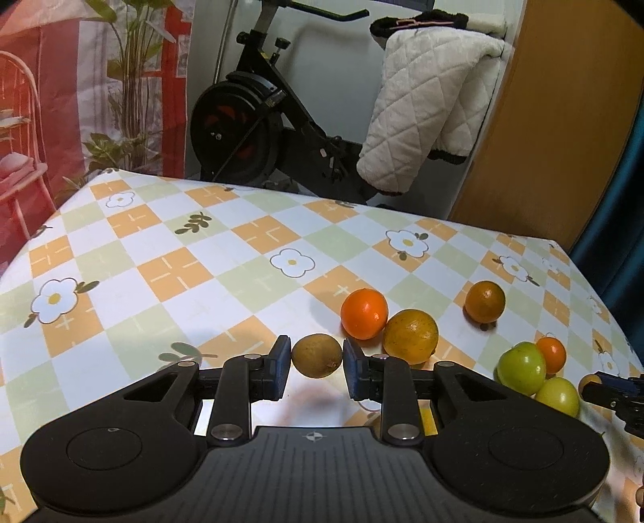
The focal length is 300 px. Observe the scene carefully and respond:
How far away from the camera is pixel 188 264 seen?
0.266 meters

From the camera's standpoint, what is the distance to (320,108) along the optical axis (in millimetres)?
1172

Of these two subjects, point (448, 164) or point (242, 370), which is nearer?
point (242, 370)

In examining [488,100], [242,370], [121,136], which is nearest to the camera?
[242,370]

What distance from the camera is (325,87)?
111.1 centimetres

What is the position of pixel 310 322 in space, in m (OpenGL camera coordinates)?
(-0.004, -0.041, -0.245)

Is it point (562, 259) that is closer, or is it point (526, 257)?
point (526, 257)

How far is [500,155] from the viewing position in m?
0.502

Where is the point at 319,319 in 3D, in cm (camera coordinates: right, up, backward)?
(0.3, -3.9, -24.8)

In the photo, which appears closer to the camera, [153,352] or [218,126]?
[153,352]

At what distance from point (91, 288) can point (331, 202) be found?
0.316 meters

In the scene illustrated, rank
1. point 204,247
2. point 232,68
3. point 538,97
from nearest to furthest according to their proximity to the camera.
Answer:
point 204,247 < point 538,97 < point 232,68

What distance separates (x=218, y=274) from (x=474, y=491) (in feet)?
0.846

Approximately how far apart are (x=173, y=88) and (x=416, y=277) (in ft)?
2.930

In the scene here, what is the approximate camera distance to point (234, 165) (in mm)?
1166

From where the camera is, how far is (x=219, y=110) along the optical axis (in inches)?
40.72

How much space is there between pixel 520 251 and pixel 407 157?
388mm

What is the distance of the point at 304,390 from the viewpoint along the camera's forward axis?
19.8 centimetres

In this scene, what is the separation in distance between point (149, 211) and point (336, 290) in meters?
0.240

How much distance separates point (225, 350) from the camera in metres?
0.209

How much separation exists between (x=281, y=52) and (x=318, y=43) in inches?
6.98

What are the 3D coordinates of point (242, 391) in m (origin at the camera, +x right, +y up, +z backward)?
(-0.021, -0.034, -0.080)

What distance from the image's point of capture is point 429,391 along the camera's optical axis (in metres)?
0.094
